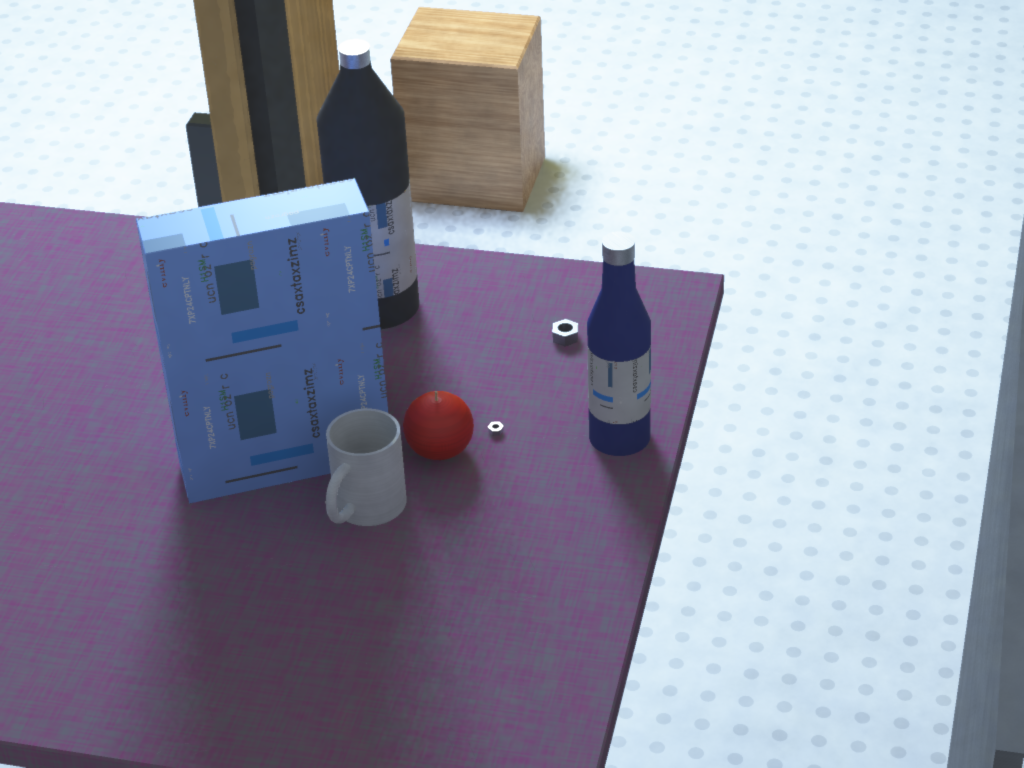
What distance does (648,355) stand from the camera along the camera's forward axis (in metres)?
1.949

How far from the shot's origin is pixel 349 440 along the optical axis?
1.952 metres

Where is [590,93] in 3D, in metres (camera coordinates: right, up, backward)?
(0.155, 0.575, -4.105)

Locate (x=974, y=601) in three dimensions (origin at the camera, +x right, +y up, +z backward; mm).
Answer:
(511, -240, -2291)

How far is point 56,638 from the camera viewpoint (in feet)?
6.024

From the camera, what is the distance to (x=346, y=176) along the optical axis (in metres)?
2.064

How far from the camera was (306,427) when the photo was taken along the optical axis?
1956 millimetres

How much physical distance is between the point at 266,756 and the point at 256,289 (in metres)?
0.414

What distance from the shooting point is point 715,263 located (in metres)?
3.632

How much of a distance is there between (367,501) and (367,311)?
0.579ft

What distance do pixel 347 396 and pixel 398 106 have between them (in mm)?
313

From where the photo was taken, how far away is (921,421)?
327.2 centimetres

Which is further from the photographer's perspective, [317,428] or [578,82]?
[578,82]

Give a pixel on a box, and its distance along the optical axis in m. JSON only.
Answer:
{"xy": [264, 332], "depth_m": 1.877}

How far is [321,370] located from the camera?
1.921 metres

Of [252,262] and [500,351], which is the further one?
[500,351]

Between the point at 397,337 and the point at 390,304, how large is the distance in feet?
0.116

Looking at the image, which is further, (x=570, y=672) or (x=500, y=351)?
(x=500, y=351)
